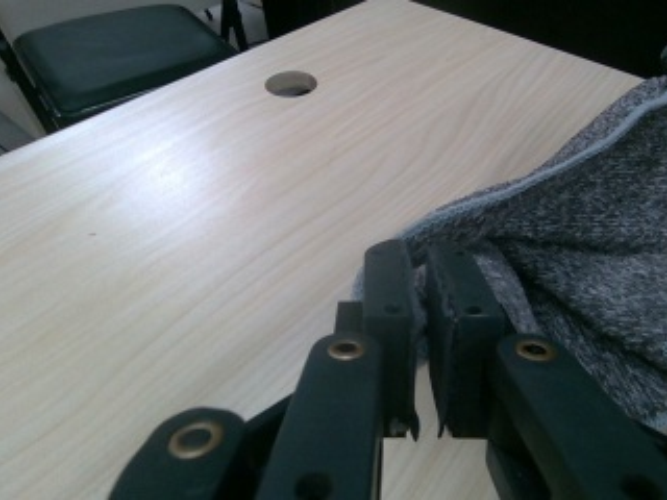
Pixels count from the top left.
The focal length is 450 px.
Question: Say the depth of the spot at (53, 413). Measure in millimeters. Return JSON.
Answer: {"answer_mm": 229}

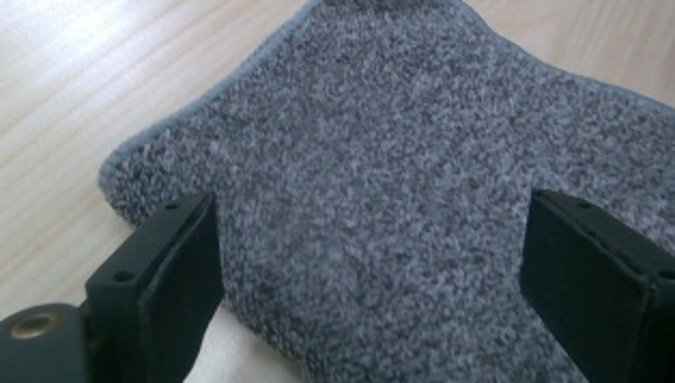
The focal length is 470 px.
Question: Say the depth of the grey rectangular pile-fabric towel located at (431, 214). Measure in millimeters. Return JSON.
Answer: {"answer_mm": 147}

